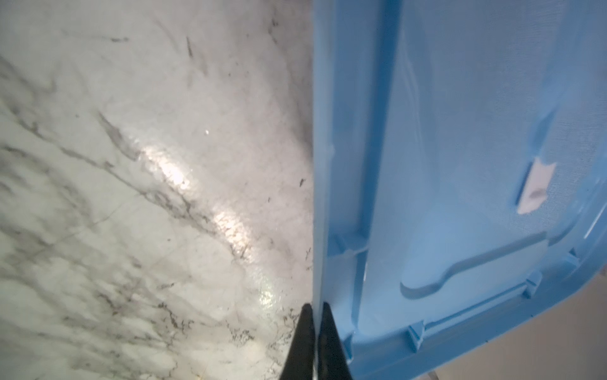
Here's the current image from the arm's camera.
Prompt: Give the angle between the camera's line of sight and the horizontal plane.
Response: About 62 degrees

